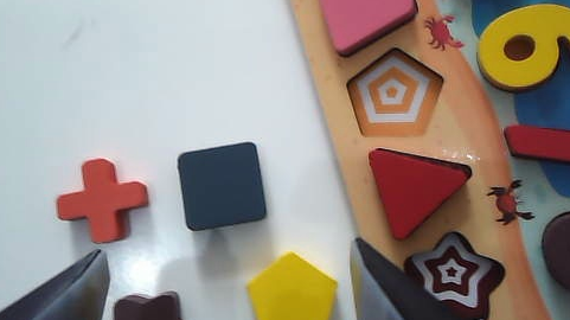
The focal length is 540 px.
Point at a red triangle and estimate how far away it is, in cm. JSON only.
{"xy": [414, 184], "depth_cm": 20.3}
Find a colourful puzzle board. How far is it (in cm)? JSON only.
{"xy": [469, 113], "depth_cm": 20.5}
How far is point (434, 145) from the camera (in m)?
0.208
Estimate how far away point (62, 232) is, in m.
0.226
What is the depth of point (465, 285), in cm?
20.6
